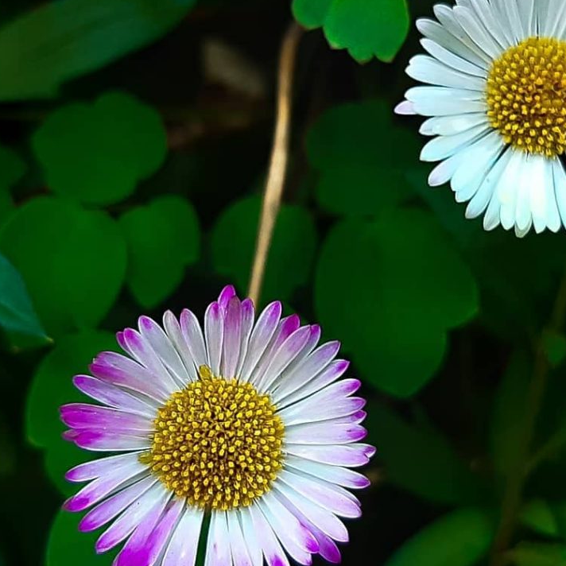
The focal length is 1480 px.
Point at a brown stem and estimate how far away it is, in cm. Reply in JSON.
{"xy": [277, 159], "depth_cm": 10.9}
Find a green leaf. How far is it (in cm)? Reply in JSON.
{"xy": [397, 285], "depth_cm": 10.3}
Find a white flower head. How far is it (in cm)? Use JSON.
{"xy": [549, 94], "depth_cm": 9.9}
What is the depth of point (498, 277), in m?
0.104
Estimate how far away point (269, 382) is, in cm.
9.7
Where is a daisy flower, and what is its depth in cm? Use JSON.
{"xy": [219, 447], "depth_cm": 9.7}
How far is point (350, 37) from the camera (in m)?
0.094
